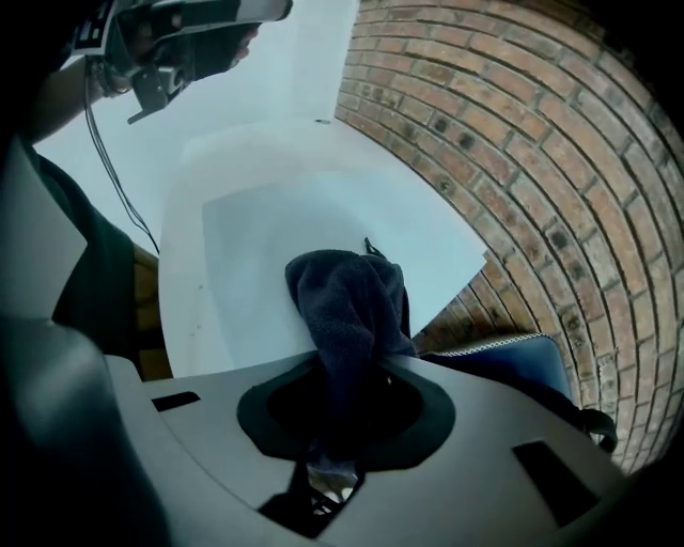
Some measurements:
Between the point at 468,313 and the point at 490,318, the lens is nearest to the point at 490,318.
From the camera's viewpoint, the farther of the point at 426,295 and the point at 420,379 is the point at 426,295.
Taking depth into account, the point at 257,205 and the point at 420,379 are 11.8 inches apart.
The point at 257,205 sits 9.3 inches from the camera.
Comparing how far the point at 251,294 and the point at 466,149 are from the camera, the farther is the point at 466,149.
